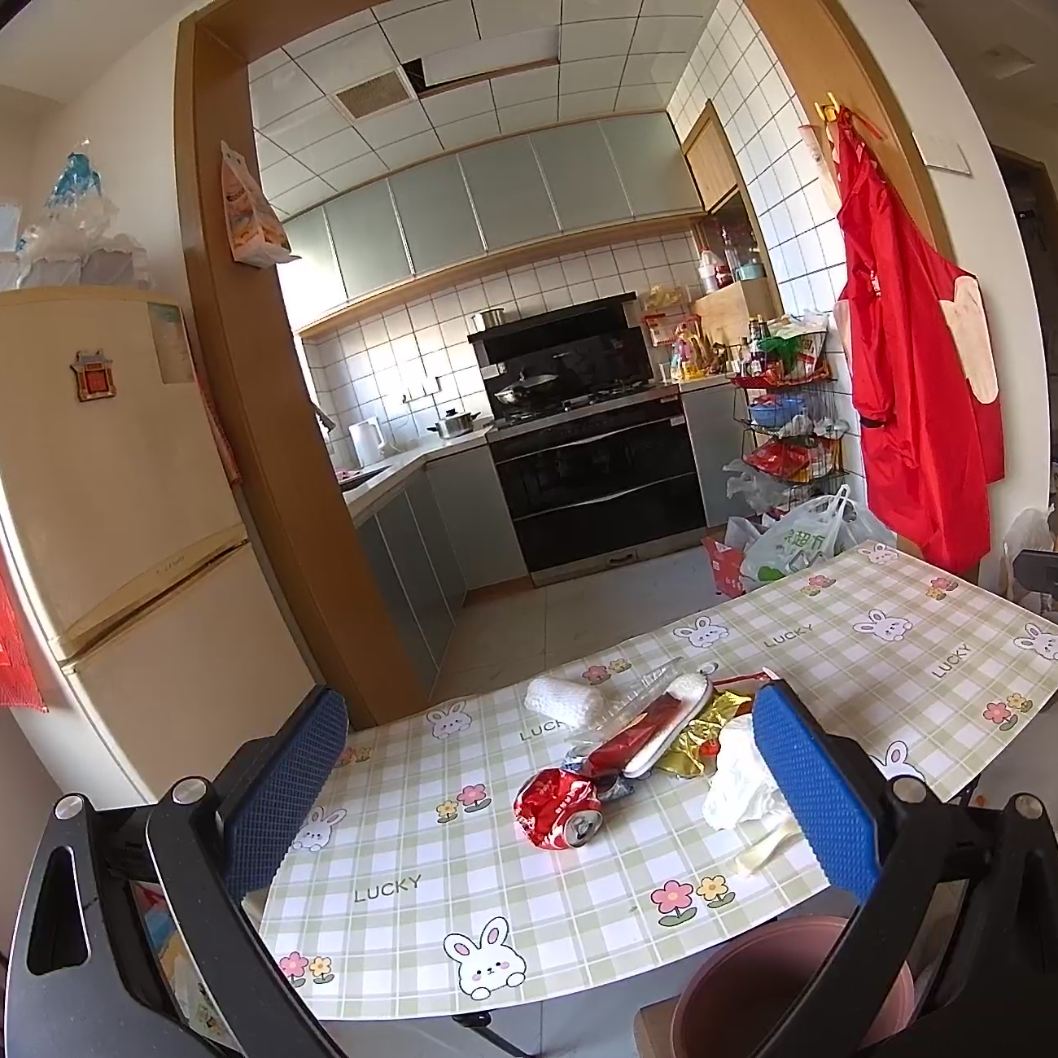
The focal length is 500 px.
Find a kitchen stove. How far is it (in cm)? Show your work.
Pixel: (590, 473)
Opposite edges: (494, 461), (681, 413)
Size in pixels = sqrt((681 - 494)^2 + (461 - 413)^2) = 193 px
Physical size ≈ 89.8 cm
Distance = focal length * physical size / size in pixels = 500 * 89.8 / 193 = 232.6 cm
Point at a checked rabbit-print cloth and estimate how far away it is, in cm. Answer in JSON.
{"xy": [403, 888], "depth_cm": 47.9}
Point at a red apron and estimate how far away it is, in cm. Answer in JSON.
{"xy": [915, 391], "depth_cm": 79.9}
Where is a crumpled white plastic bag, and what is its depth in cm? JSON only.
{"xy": [741, 778], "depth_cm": 42.2}
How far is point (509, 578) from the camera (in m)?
2.488
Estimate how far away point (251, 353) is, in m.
0.857
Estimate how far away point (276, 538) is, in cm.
89.2
